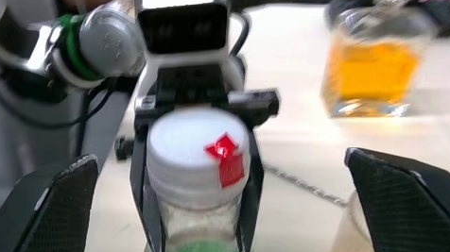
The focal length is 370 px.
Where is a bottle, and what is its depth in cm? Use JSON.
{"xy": [380, 41], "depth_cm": 39.8}
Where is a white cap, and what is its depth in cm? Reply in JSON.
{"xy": [186, 177], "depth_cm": 12.2}
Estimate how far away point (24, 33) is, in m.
0.359
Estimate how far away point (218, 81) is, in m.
0.204
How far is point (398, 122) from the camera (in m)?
0.449
